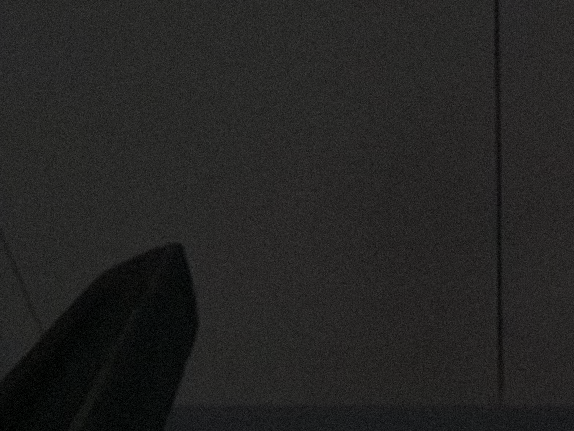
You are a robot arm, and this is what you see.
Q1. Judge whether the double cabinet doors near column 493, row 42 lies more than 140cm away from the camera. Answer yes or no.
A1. no

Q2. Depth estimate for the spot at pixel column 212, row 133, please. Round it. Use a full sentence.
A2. From the lens, the spot at pixel column 212, row 133 is about 79cm away.

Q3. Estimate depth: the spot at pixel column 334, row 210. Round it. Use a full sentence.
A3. From the viewpoint of this photo, the spot at pixel column 334, row 210 is 81cm away.

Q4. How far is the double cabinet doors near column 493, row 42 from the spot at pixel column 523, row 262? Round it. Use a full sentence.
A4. Going straight from the double cabinet doors near column 493, row 42 to the spot at pixel column 523, row 262 covers 20cm.

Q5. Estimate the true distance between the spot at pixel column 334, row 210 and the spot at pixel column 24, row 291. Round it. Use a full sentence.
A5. The distance of the spot at pixel column 334, row 210 from the spot at pixel column 24, row 291 is about 30cm.

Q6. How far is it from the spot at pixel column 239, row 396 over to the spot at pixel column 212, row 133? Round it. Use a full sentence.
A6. The spot at pixel column 212, row 133 lies at a distance from the spot at pixel column 239, row 396 of about 29cm.

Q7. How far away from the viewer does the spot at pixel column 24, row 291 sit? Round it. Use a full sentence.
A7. The distance from the camera to the spot at pixel column 24, row 291 is 91cm.

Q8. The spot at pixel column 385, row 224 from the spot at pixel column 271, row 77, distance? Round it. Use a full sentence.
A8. The spot at pixel column 271, row 77 lies at a distance from the spot at pixel column 385, row 224 of about 15cm.

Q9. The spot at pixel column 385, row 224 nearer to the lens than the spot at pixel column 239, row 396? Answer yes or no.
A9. yes

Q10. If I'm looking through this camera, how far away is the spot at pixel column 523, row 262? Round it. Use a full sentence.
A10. The estimated depth of the spot at pixel column 523, row 262 from the camera is 81cm.

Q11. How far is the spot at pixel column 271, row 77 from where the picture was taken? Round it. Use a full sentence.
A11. The spot at pixel column 271, row 77 appears at a camera distance of 75cm.

